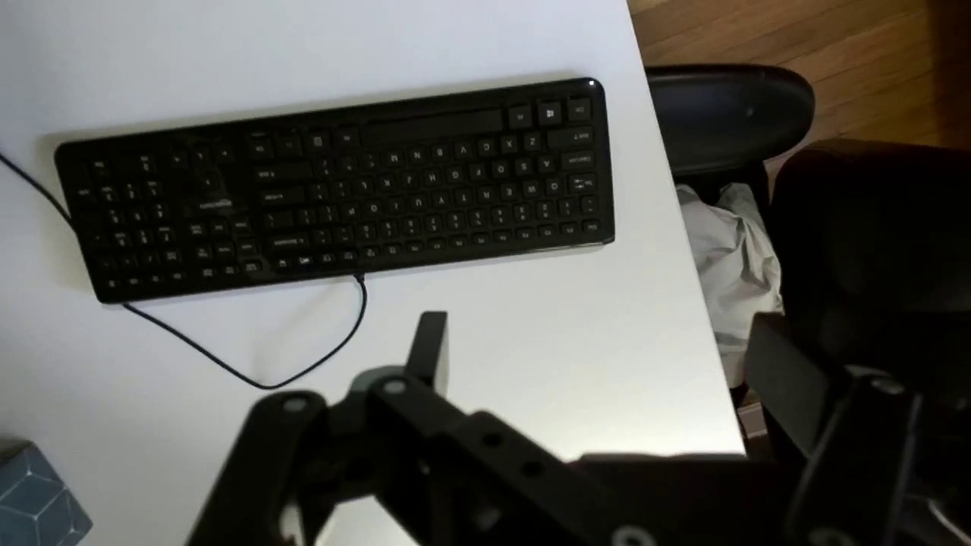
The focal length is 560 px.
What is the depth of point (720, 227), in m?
0.676
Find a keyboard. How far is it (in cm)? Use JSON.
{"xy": [460, 177], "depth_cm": 45.8}
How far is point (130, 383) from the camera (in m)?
0.535
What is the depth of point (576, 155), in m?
0.455
